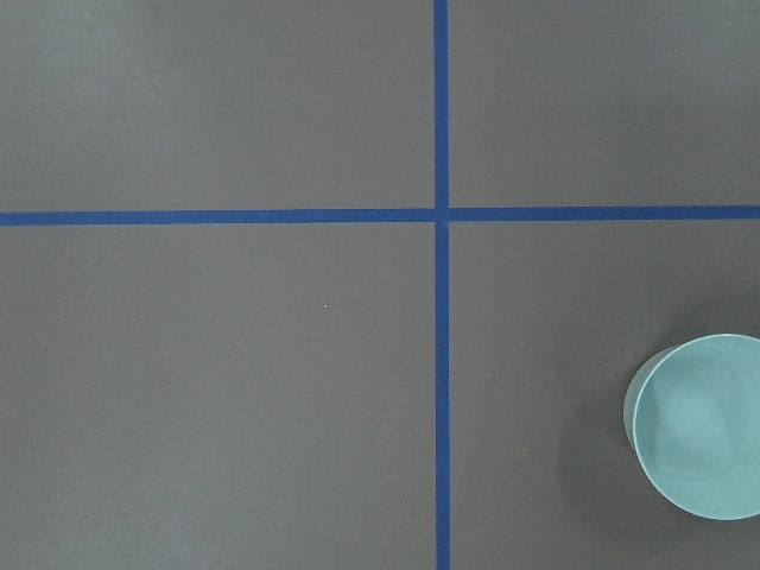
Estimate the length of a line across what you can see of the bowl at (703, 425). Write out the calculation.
True size: about 11.9 cm
Edge pixels: (691, 340), (691, 513)
Size in pixels = 513 - 340 = 173 px
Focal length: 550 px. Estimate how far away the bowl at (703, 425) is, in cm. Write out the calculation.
Depth = focal length * true size / size in pixels = 550 * 11.9 / 173 = 37.8 cm
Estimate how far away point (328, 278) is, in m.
0.41
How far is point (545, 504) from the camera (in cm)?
40.5
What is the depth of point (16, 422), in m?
0.42
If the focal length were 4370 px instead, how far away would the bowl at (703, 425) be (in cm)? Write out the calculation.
Depth = focal length * true size / size in pixels = 4370 * 11.9 / 173 = 300.6 cm
